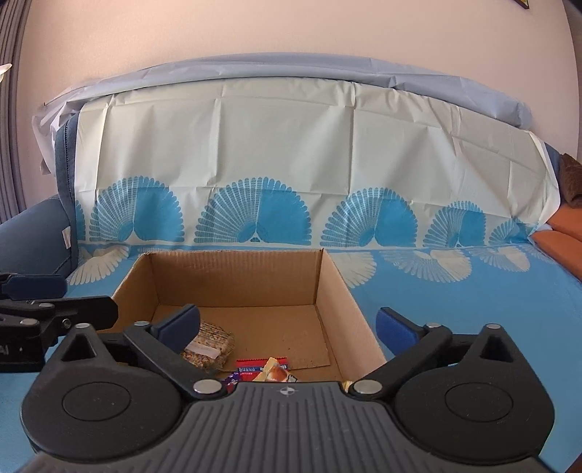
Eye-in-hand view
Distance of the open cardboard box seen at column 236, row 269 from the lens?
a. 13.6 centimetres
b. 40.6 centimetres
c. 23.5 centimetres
b. 40.6 centimetres
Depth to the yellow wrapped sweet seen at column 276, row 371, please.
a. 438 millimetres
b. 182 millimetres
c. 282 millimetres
c. 282 millimetres
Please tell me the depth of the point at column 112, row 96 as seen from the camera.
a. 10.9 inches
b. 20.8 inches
b. 20.8 inches
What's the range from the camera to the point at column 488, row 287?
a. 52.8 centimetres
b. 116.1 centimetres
a. 52.8 centimetres
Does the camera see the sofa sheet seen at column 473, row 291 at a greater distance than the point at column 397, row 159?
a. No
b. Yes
a. No
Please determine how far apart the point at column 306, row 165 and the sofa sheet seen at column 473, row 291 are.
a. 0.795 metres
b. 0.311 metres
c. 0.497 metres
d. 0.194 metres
c. 0.497 metres
